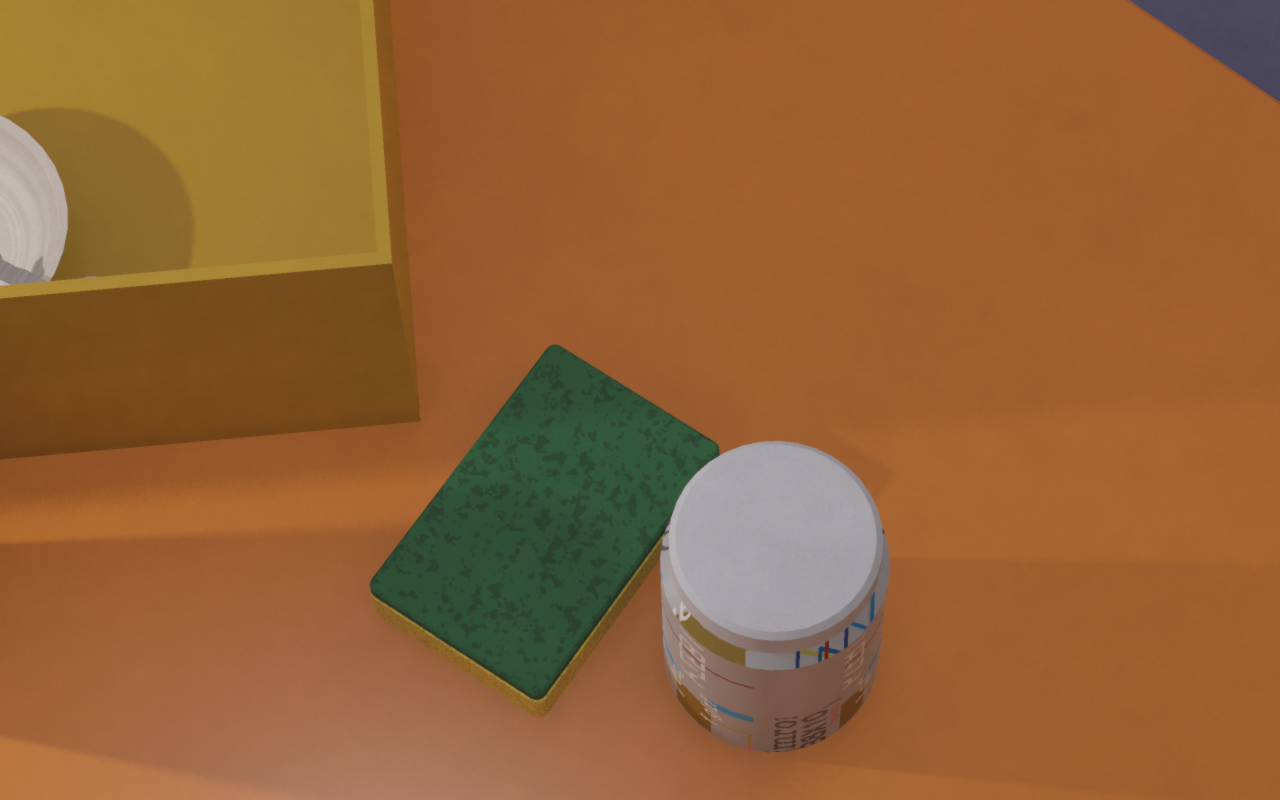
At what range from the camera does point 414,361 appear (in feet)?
4.027

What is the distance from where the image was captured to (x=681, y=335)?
1243 mm

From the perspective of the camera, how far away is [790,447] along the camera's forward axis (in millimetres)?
1115

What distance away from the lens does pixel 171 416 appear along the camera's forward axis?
1211 millimetres

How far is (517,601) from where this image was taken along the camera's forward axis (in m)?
1.181

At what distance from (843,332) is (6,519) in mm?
282

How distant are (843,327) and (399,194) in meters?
0.154

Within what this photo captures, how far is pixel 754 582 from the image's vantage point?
1.098 metres

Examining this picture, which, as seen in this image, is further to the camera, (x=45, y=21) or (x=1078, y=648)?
(x=45, y=21)

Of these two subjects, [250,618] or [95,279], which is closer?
[95,279]

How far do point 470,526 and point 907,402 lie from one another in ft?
0.502

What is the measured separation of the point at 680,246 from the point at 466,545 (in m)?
0.137

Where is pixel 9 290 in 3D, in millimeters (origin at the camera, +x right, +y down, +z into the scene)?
(-189, -33, 1121)

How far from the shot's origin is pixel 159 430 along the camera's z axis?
122.0 cm

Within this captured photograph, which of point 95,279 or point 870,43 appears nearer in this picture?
point 95,279

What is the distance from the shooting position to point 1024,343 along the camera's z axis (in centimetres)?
124.0

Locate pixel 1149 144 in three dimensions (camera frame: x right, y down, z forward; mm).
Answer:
(173, -87, 1269)
